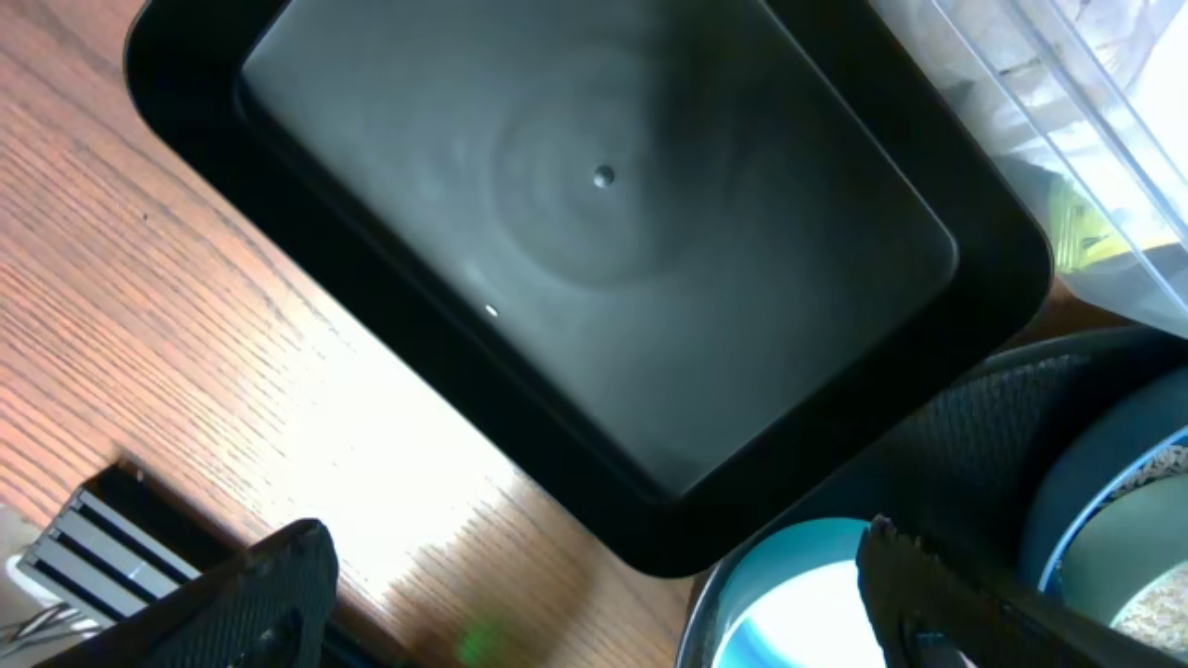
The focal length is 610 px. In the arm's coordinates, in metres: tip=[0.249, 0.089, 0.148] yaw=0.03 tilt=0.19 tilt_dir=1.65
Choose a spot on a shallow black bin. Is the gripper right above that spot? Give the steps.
Shallow black bin: pixel (654, 210)
Spot straight below the gripper: (601, 314)
Error right in the image ≈ 0.020 m
Error up in the image ≈ 0.042 m
Image right, in the arm's axes = (cos(yaw), sin(yaw)) = (cos(0.03), sin(0.03)) = (1.000, 0.030)
Image up, in the arm's axes = (-sin(yaw), cos(yaw)) = (-0.030, 1.000)
Move = error right * image right + error up * image up = 0.020 * (1.000, 0.030) + 0.042 * (-0.030, 1.000) = (0.019, 0.043) m
New position = tip + move = (0.249, 0.089) + (0.019, 0.043) = (0.268, 0.132) m
Length of the move = sqrt(0.019^2 + 0.043^2) = 0.047 m
Lined up (within 0.02 m)? 0.047 >= 0.02, so no
